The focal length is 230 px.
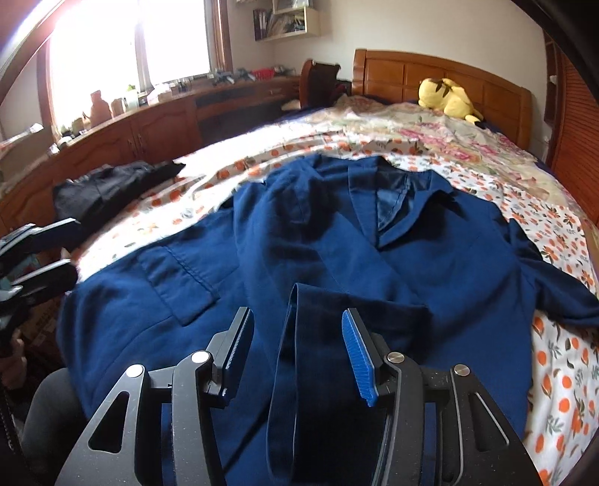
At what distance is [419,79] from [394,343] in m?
1.808

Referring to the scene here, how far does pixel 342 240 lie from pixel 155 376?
237mm

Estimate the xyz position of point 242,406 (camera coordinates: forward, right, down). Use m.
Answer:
(0.120, -0.037, 0.097)

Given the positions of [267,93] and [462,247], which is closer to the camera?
[462,247]

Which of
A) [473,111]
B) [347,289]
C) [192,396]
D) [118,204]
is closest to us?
[192,396]

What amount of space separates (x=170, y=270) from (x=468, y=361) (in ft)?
1.020

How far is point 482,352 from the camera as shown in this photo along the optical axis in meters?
0.143

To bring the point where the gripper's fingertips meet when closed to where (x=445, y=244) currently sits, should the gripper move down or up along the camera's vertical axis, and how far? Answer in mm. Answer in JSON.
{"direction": "up", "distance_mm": 50}

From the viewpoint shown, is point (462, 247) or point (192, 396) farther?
point (462, 247)

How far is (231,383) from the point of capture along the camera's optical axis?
7.0cm

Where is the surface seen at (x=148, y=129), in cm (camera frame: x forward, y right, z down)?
(80.8, -74.2, -60.7)

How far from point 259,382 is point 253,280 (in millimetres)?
95

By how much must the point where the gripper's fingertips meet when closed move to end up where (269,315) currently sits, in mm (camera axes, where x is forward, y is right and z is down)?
(41, -25, 10)

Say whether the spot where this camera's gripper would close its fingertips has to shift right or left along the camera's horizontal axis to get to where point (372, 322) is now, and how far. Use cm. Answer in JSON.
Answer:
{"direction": "right", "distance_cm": 5.0}

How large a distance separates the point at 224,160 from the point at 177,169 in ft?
0.452

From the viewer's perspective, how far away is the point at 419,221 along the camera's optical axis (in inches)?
11.38

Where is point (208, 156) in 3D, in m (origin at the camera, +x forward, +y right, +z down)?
(0.599, -0.274, -0.290)

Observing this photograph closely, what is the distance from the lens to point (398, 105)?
3.720ft

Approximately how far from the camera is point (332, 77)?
3.845 feet

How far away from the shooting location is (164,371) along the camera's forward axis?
66mm

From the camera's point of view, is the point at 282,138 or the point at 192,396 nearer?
the point at 192,396

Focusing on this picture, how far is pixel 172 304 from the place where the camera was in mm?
198

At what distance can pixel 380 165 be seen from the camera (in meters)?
0.431

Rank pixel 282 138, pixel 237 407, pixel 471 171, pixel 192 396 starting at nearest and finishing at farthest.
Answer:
pixel 192 396, pixel 237 407, pixel 471 171, pixel 282 138

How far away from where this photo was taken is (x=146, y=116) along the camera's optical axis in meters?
0.766

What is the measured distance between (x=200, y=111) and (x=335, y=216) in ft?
3.999

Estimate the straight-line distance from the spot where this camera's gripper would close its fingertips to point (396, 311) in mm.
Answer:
78
